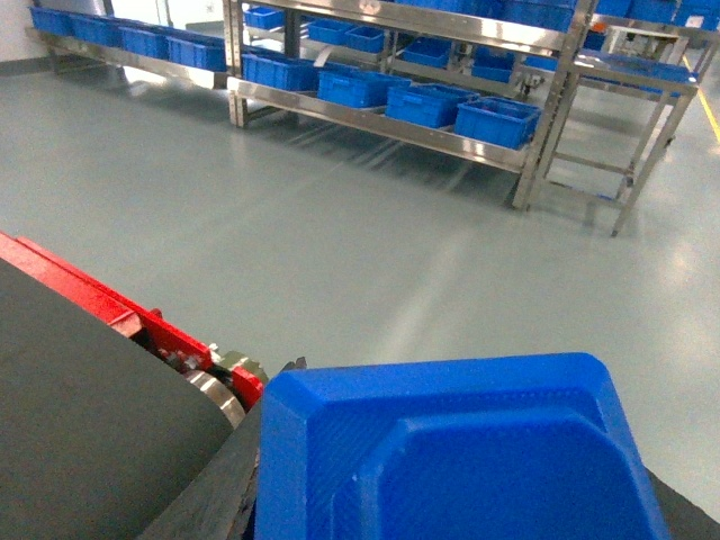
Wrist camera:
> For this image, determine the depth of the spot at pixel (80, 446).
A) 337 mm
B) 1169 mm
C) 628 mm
A
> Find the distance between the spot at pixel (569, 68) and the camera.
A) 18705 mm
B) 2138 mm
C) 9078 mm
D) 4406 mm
B
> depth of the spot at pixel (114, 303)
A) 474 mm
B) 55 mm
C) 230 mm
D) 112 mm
A
